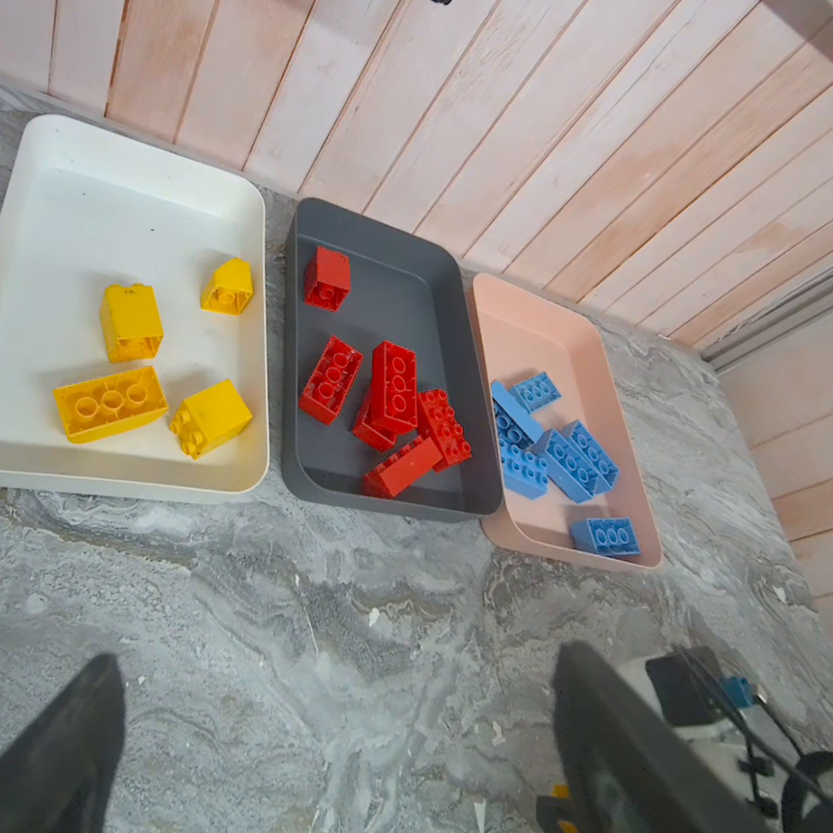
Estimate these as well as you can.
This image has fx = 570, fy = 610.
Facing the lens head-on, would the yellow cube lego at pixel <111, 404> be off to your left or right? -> right
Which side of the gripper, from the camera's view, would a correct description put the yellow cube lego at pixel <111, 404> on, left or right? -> left
